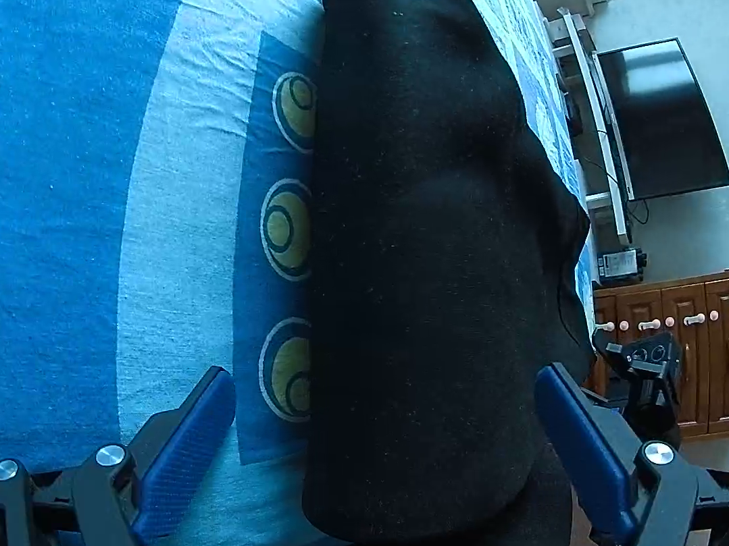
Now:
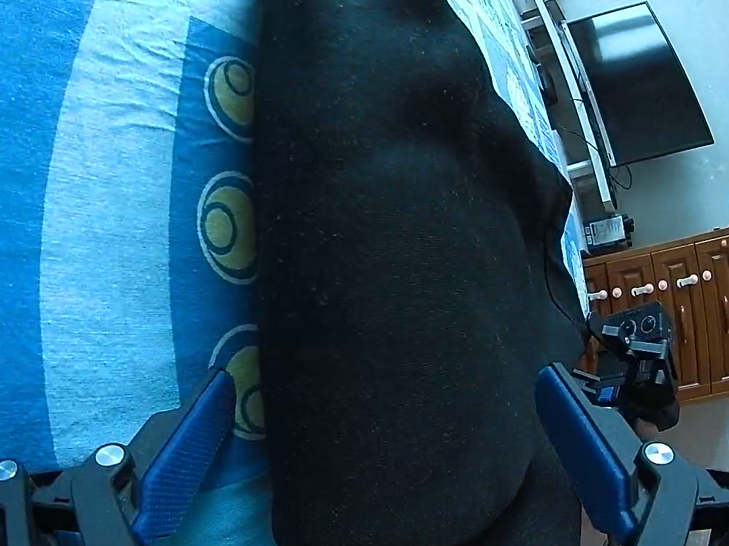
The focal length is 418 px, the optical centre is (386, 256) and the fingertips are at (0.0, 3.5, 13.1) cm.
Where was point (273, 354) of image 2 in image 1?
[320, 345]
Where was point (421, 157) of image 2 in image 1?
[463, 186]
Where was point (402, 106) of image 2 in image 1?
[450, 139]
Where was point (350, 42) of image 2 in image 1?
[412, 77]
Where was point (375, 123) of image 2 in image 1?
[427, 153]
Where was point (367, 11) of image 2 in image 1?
[426, 48]
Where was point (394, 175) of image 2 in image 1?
[439, 200]
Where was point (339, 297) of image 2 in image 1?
[384, 300]
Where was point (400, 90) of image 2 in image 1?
[449, 124]
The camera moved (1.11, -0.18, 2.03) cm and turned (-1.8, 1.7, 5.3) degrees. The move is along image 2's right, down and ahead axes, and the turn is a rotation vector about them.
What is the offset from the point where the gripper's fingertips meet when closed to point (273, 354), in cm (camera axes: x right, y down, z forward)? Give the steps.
Same point in image 1: (320, 345)
Lens distortion: too large to triangulate
Depth by eye ~ 11.5 cm
Right of the camera ~ -3.3 cm
Down from the camera ~ 2.8 cm
Offset = (right, down, depth) - fingertips = (-3.3, 2.8, 11.5) - (0.0, 3.5, 13.1) = (-3.3, -0.7, -1.6) cm
If I closed now, would that point be between the fingertips? maybe
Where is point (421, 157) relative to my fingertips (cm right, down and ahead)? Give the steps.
Same point in image 1: (463, 186)
Lens distortion: too large to triangulate
Depth by eye ~ 13.7 cm
Right of the camera = (x - centre x) * depth / focal length = (421 - 386) * 13.7 / 418 = 1.1 cm
Down from the camera = (y - centre y) * depth / focal length = (157 - 256) * 13.7 / 418 = -3.2 cm
Offset = (right, down, depth) - fingertips = (1.1, -3.2, 13.7) - (0.0, 3.5, 13.1) = (1.1, -6.7, 0.6) cm
If I closed now, would that point be between the fingertips? no
